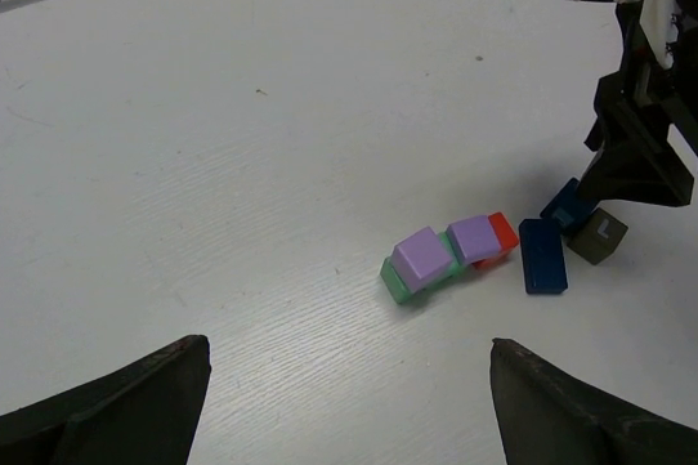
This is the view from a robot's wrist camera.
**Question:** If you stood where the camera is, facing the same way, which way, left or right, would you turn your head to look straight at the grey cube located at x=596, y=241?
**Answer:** right

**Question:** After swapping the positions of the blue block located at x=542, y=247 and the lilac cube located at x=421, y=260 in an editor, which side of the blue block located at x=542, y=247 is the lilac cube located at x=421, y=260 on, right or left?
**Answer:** right

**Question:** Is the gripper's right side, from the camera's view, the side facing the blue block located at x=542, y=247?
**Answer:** yes

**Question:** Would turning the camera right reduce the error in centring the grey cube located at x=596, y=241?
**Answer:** yes

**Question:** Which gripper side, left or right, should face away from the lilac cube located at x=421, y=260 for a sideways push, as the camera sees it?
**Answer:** left

